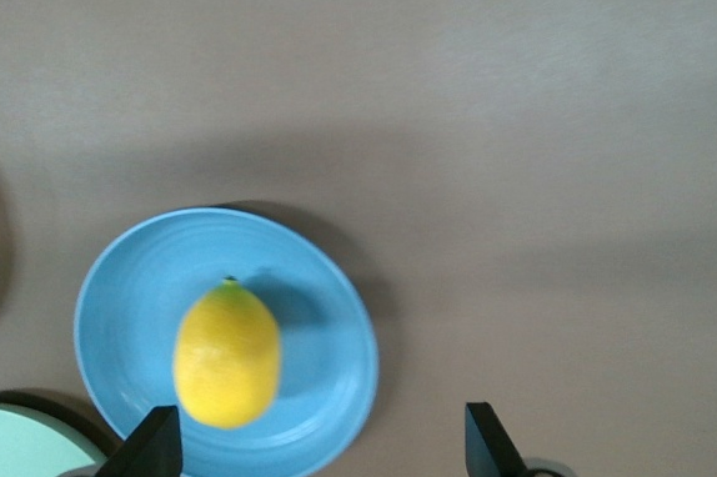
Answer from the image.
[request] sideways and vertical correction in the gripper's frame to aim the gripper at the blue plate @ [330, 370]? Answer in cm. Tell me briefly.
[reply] You'd move 0.5 cm to the left and 4.9 cm down.
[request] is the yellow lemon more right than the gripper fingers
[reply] No
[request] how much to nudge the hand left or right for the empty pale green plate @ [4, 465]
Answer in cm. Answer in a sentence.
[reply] The left/right displacement of the empty pale green plate @ [4, 465] relative to the tool tip is 25.5 cm to the left.
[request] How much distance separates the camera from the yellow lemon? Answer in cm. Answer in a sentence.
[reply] Seen from the camera, the yellow lemon lies at a depth of 26.9 cm.
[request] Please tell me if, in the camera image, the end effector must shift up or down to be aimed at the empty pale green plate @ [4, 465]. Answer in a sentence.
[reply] Per the wrist feed, pointing the jaws at the empty pale green plate @ [4, 465] needs a move down.
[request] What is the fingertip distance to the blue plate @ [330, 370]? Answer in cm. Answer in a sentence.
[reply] The distance from the fingertips to the blue plate @ [330, 370] is 16.1 cm.
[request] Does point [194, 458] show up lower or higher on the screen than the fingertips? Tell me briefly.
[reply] Point [194, 458] is lower in the photo.
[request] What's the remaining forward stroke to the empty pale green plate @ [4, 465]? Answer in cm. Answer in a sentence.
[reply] Counting only the direction the gripper points, the empty pale green plate @ [4, 465] is ahead of the jaw tips by 18.8 cm.
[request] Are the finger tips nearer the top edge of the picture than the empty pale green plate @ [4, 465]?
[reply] Yes.
